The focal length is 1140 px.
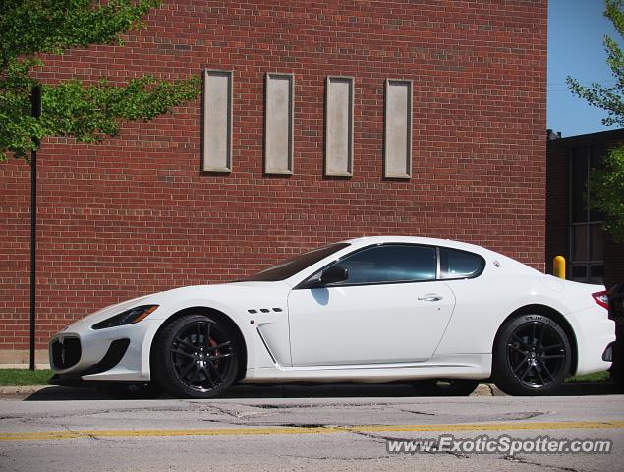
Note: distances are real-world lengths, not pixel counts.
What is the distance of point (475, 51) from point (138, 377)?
11726 millimetres

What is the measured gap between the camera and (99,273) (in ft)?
58.8

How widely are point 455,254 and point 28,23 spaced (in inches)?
248

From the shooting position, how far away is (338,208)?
18766mm

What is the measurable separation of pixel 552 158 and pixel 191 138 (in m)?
28.4

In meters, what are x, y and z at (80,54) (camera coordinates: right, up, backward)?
(-3.65, 2.85, -17.97)

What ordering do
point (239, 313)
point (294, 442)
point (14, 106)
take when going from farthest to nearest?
point (14, 106)
point (239, 313)
point (294, 442)

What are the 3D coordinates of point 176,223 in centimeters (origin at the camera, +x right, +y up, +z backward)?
(-216, 20, -1817)

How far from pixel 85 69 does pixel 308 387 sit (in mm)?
8154

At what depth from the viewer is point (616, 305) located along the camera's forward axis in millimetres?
11789

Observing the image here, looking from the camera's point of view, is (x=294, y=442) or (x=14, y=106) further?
(x=14, y=106)

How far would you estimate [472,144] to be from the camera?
19.4 metres

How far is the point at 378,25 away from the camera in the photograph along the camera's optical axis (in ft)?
62.4

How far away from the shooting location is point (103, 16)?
14.6 m

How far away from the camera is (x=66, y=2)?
1395 centimetres

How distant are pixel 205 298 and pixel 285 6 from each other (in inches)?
397

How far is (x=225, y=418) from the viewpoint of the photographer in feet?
26.4

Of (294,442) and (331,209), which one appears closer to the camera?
(294,442)

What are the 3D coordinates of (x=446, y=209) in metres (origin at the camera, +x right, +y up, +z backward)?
(2.26, 0.44, -19.20)

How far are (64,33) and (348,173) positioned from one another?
20.3ft

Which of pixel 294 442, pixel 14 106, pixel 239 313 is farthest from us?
pixel 14 106

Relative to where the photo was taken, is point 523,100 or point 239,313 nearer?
point 239,313

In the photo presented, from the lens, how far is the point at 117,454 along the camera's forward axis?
638 cm
